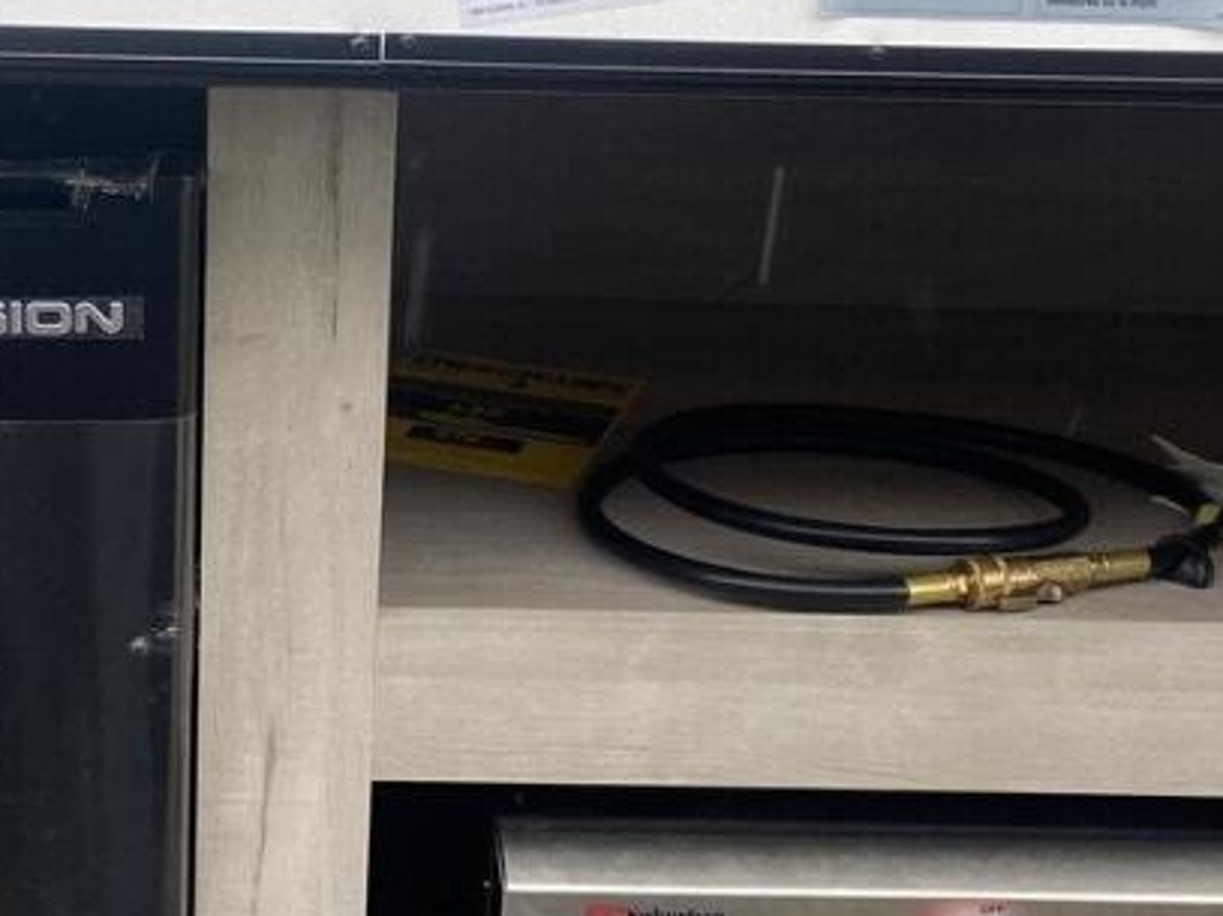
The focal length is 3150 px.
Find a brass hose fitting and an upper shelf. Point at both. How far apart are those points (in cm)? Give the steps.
Brass hose fitting: at (1026, 578), depth ≈ 133.0 cm
Upper shelf: at (1089, 674), depth ≈ 129.2 cm
Gap across the image ≈ 4.2 cm
Depth gap = 133.0 - 129.2 = 3.8 cm
Distance = √(gap across the image² + depth gap²) = √(4.2² + 3.8²) = 5.7 cm
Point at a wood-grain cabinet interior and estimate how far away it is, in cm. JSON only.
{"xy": [530, 662], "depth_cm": 128.7}
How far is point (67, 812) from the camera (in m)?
1.245
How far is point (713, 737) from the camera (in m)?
1.299
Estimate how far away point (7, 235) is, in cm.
117.0
